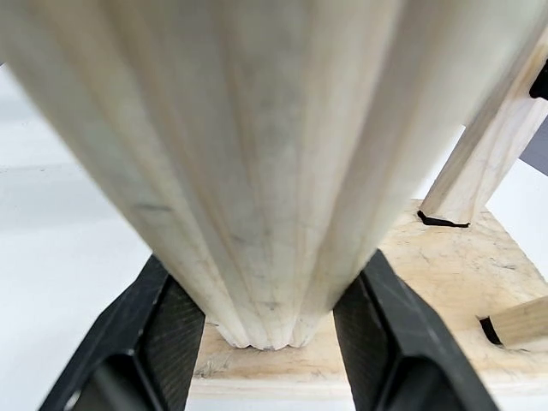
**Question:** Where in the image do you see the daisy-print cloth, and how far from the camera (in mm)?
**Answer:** There isn't a daisy-print cloth in this view.

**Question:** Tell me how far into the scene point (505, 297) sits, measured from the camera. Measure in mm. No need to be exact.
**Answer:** 147 millimeters

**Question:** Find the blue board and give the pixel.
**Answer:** I can't tell, because I don't see any blue board.

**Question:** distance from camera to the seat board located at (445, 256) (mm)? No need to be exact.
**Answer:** 176 millimeters

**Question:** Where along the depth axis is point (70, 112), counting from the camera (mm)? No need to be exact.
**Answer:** 36 millimeters

